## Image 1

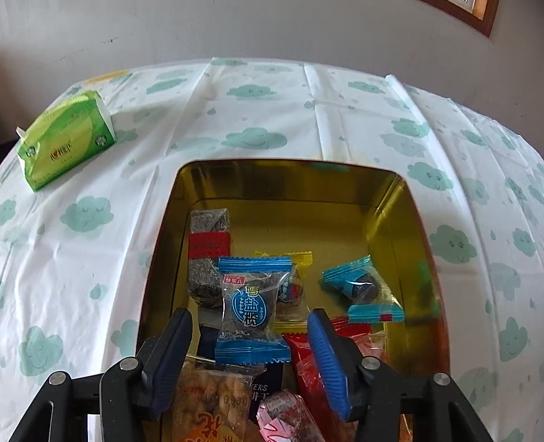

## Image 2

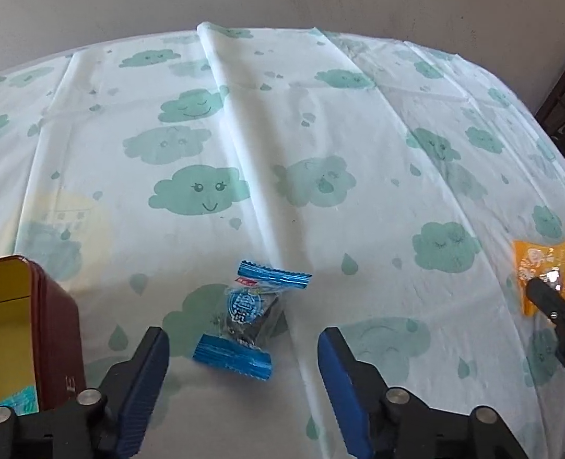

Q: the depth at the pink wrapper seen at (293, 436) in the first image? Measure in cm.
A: 8.9
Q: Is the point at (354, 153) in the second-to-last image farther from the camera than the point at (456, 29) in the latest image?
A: No
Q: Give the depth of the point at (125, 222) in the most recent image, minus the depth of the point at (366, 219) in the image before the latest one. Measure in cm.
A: -3.2
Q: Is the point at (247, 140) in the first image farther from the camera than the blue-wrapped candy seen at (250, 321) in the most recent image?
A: Yes
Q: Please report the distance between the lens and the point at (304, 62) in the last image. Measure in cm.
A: 33.4
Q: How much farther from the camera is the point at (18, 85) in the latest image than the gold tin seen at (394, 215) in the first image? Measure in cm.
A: 6.3
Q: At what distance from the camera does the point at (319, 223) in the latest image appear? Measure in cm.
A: 21.1
